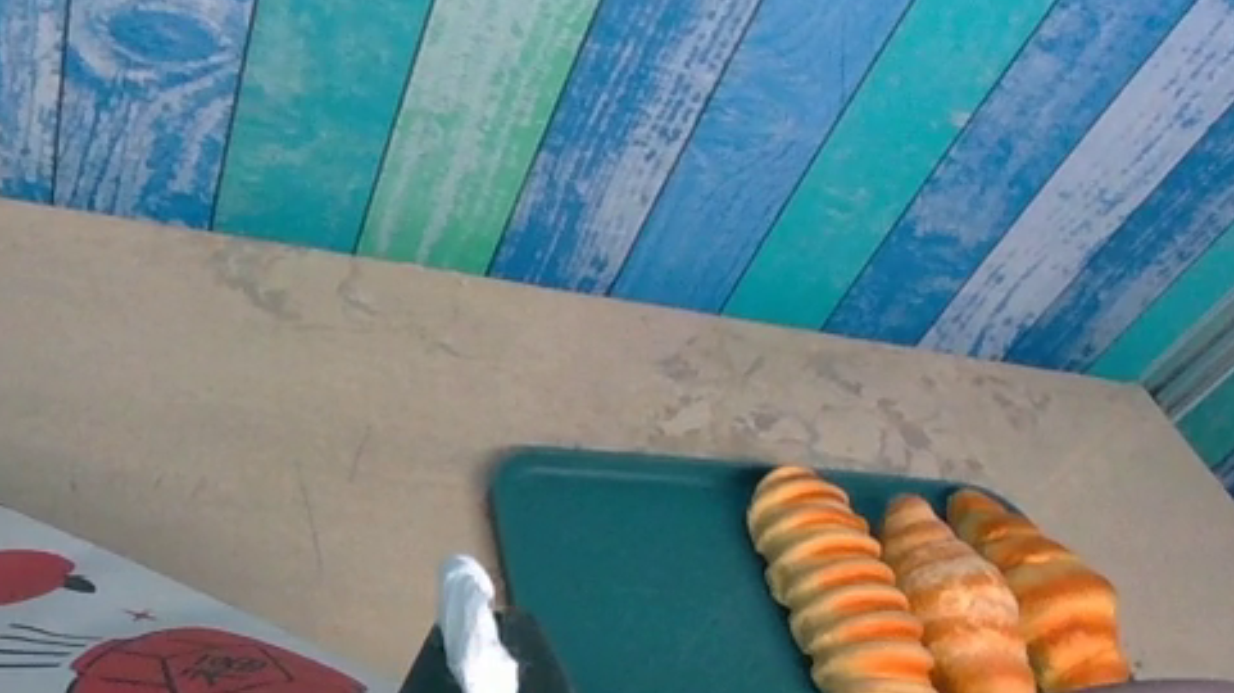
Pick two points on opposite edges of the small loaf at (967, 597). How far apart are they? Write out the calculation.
Actual span ≈ 5.1 cm
Opposite edges: (919, 618), (1005, 582)
Span in pixels = √((1005 − 919)² + (618 − 582)²) = 93 px
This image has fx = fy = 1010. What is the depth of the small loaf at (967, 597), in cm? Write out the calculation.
Depth = focal length × actual span / span in pixels = 1010 × 5.1 / 93 = 55.4 cm
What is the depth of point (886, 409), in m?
0.713
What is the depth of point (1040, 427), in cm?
76.4
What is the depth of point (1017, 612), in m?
0.553
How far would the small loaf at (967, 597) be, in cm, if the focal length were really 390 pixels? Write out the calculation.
Depth = focal length × actual span / span in pixels = 390 × 5.1 / 93 = 21.4 cm
